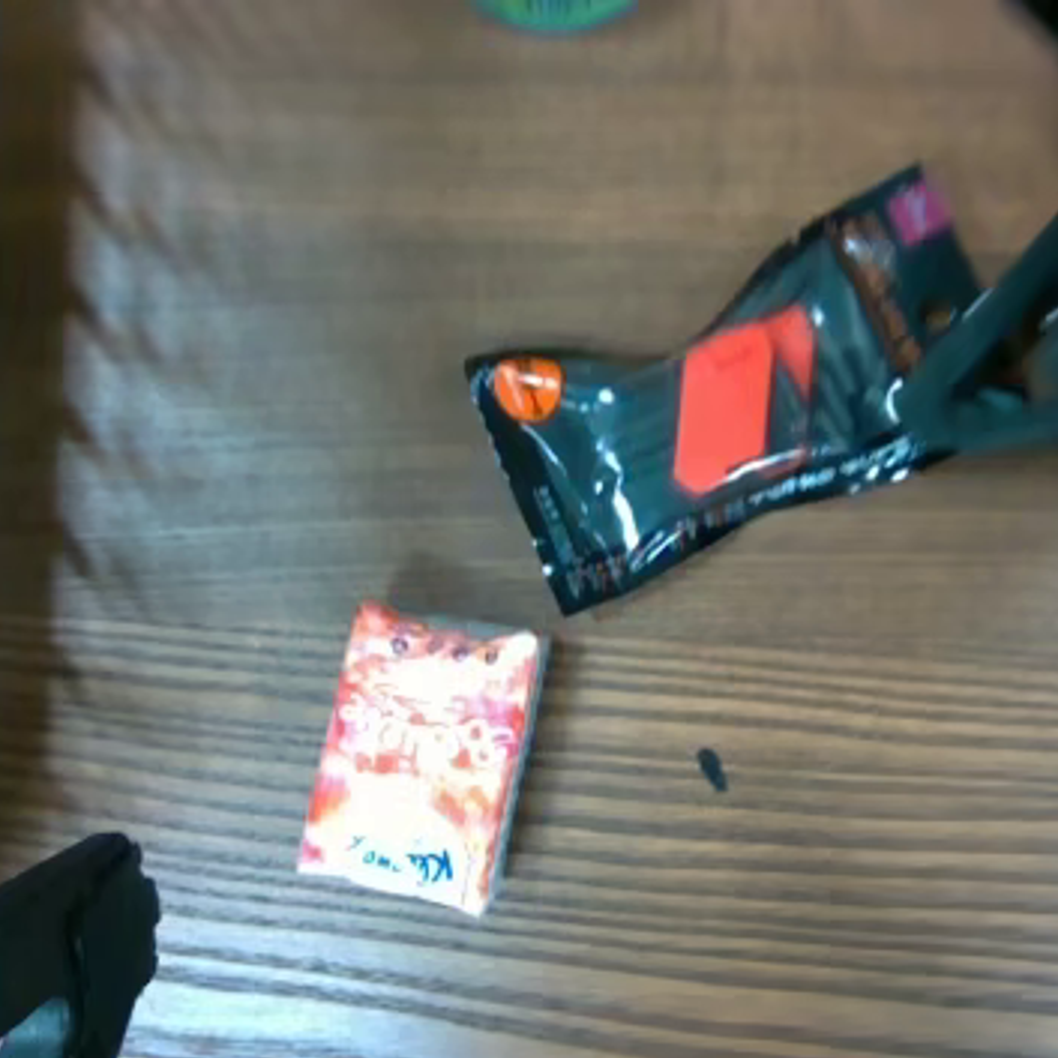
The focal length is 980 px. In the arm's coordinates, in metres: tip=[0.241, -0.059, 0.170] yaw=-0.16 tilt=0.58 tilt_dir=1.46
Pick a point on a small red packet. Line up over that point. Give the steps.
Small red packet: at (430, 738)
Spot straight below the gripper: (653, 743)
Error right in the picture ≈ -0.056 m
Error up in the picture ≈ 0.003 m
Picture right, in the arm's axes = (cos(yaw), sin(yaw)) = (cos(-0.16), sin(-0.16)) = (0.987, -0.159)
Picture up, in the arm's axes = (-sin(yaw), cos(yaw)) = (0.159, 0.987)
Move = error right × picture right + error up × picture up = -0.056 × (0.987, -0.159) + 0.003 × (0.159, 0.987) = (-0.055, 0.012) m
Goal = tip + move = (0.241, -0.059) + (-0.055, 0.012) = (0.186, -0.047) m
Distance to move = √((-0.055)² + 0.012²) = 0.056 m
Lined up before moving (within 0.02 m)? 0.056 ≥ 0.02, so no
